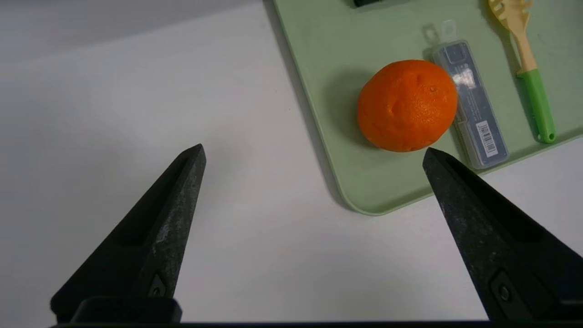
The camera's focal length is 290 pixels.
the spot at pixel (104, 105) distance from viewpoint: 24.8 centimeters
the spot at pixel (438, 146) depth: 28.6 centimeters
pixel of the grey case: (473, 102)
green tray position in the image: (328, 69)
